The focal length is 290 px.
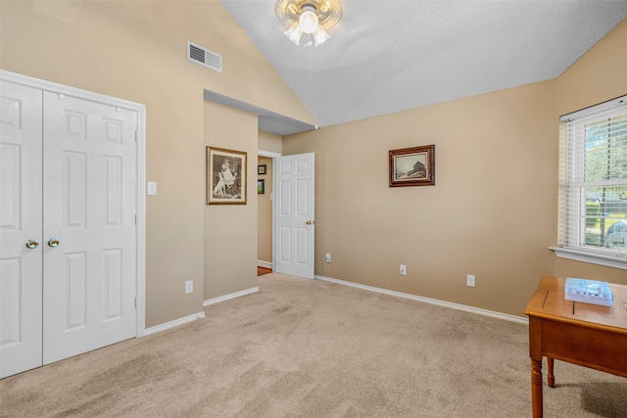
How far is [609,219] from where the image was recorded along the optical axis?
96.7 inches

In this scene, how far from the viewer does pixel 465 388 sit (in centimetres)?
191

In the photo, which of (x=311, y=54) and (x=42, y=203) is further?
(x=311, y=54)

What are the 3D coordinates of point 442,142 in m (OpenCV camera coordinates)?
(1.54, -0.80, 3.50)

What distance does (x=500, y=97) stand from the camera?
3.11m

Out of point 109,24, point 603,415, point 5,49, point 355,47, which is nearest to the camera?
point 603,415

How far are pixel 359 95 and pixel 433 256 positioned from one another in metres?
2.26

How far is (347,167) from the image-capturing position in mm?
4391

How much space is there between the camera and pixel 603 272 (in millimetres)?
2348

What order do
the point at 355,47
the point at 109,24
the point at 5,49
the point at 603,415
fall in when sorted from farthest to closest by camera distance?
1. the point at 355,47
2. the point at 109,24
3. the point at 5,49
4. the point at 603,415

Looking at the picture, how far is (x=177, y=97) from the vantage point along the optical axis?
114 inches

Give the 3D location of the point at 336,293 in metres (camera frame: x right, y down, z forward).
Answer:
(0.31, 1.15, 3.98)

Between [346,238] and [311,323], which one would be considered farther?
[346,238]

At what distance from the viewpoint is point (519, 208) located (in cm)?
301

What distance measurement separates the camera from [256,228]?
4.11 meters

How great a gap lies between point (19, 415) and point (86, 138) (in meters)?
1.86

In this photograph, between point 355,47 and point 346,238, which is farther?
point 346,238

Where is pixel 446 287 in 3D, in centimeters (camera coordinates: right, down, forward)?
(158, 93, 347)

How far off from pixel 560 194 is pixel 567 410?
1.91 m

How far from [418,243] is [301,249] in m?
1.91

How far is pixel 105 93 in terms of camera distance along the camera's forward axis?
7.99 feet

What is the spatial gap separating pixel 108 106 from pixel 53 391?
6.89 ft

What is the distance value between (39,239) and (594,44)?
4.58 meters
